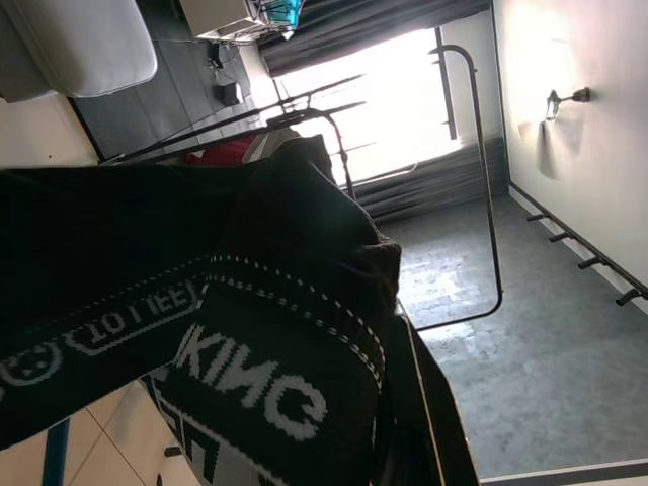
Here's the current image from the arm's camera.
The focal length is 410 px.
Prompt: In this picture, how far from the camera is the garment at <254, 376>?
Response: 69 mm.

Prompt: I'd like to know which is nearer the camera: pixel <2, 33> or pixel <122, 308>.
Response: Pixel <122, 308>.

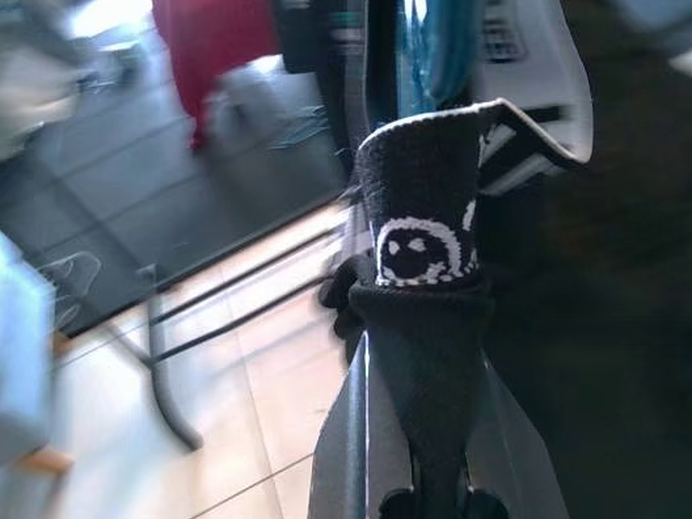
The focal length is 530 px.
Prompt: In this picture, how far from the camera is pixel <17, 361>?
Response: 956 mm.

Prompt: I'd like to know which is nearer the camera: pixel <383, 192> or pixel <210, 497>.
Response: Pixel <383, 192>.

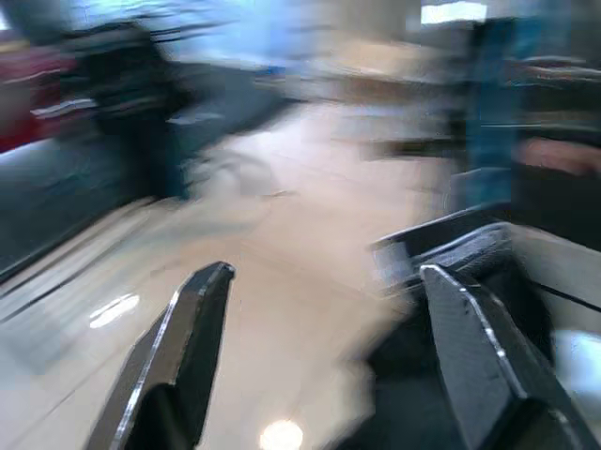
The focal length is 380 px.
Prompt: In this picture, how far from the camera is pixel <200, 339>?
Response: 77 mm.

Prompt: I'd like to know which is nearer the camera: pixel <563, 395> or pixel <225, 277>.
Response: Pixel <563, 395>.

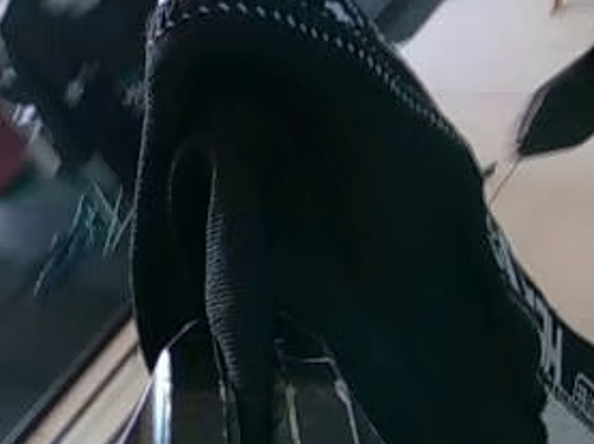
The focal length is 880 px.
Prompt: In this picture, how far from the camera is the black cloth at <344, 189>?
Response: 120 mm.

